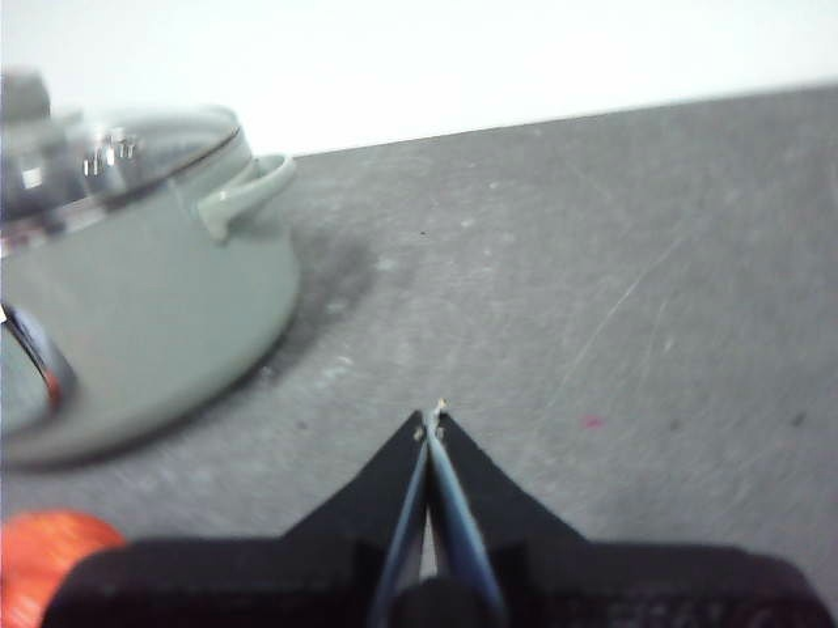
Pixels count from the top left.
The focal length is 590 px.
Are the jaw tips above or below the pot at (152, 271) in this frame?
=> below
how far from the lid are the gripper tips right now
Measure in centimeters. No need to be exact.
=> 32 cm
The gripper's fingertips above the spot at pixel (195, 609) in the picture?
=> yes
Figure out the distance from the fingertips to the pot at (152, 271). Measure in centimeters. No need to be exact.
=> 22 cm
